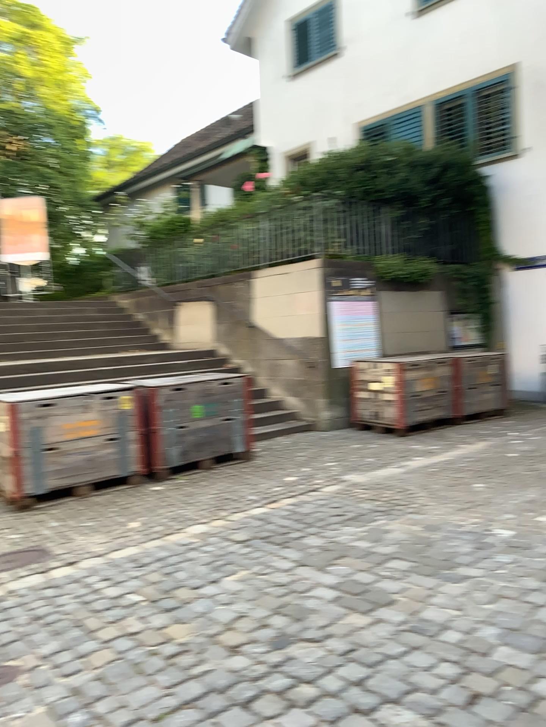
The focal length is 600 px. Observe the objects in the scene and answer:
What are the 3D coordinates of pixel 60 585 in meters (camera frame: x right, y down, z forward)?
(-1.24, 1.35, 3.55)

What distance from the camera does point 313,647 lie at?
8.49 feet

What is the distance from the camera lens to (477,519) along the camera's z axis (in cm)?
411

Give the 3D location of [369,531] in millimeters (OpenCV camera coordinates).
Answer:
(654, 1176, 4047)

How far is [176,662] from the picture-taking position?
2596 millimetres

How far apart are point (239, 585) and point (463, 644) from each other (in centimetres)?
129

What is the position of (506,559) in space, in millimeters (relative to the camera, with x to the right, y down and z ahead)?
(1306, 1138, 3373)

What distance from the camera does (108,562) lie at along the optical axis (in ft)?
12.7

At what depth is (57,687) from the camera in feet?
8.12

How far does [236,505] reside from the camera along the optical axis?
4961 mm

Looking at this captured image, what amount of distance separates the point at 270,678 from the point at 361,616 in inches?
24.6

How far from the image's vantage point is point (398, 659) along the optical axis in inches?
95.8

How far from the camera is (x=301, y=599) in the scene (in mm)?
3092

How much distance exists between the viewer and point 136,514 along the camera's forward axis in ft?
16.2
